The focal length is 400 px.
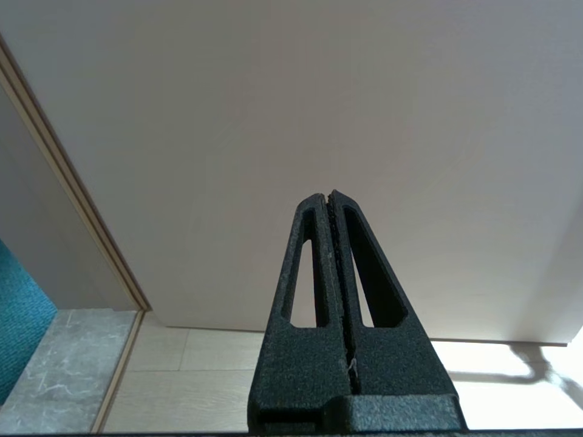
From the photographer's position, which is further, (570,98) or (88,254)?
(88,254)

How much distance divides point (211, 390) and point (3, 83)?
69.7 cm

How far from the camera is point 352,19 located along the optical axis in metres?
0.48

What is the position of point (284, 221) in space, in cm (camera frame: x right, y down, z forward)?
(-1.4, 0.6, 70.7)

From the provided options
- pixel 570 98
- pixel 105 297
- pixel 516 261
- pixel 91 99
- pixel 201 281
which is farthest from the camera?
pixel 105 297

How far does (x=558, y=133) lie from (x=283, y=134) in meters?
0.38

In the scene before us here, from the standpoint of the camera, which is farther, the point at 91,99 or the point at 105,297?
the point at 105,297

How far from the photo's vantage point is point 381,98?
539mm

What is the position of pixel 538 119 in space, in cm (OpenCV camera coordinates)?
(33.2, -13.4, 53.3)

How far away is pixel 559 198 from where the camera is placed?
0.61 metres

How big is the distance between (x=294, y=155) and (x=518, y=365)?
67.2cm

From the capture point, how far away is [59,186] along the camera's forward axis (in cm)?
74.8

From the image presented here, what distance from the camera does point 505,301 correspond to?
2.560 ft

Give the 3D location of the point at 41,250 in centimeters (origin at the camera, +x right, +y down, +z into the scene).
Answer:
(-57.2, 7.5, 89.4)

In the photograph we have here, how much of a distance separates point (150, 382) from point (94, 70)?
2.206 ft

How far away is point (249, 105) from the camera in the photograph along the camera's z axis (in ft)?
1.87

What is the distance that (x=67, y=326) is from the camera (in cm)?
100.5

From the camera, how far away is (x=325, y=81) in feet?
1.75

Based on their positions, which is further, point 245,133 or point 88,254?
point 88,254

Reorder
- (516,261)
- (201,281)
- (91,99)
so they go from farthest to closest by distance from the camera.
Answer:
1. (201,281)
2. (516,261)
3. (91,99)

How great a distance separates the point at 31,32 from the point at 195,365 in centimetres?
71.6

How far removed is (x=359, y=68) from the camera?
1.697 ft

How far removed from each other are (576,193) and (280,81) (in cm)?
47.7
